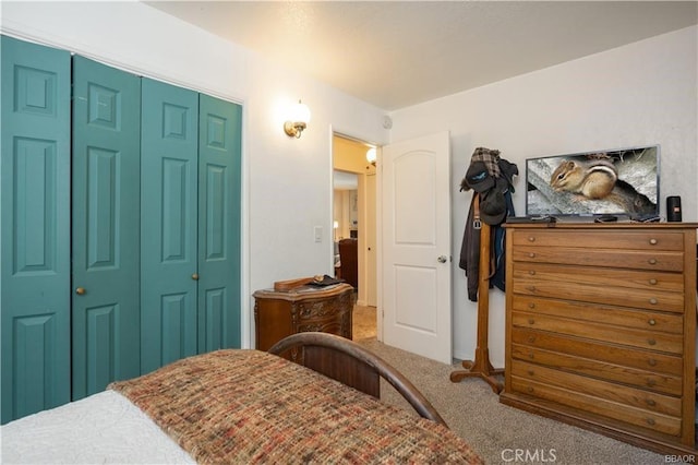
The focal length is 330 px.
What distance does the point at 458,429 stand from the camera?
208cm

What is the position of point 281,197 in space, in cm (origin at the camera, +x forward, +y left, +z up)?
(266, 54, 28)

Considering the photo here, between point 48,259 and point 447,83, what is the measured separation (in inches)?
122

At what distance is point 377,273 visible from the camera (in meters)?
3.73

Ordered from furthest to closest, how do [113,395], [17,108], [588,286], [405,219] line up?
[405,219] > [588,286] > [17,108] > [113,395]

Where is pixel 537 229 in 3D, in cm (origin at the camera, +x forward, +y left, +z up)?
(228, -129, 2)

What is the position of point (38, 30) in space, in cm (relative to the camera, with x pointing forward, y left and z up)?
(161, 150, 98)

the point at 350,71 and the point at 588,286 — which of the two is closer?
the point at 588,286

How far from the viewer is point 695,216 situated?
2.12 metres

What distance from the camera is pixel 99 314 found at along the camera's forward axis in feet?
5.85

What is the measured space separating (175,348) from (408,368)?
6.33 feet

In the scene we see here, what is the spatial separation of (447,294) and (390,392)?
1.03 m

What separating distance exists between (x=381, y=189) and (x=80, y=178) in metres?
2.62

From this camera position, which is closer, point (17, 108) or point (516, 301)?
point (17, 108)

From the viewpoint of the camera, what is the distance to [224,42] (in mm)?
2307

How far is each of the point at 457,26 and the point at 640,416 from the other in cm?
257

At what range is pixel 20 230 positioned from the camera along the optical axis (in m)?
1.56

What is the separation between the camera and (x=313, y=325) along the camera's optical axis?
232 cm

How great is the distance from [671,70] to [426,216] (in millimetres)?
1962

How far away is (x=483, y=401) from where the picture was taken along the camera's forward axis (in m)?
2.43

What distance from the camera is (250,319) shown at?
2.44 m

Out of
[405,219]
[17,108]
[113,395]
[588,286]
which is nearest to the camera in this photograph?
[113,395]

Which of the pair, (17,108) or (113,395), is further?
(17,108)
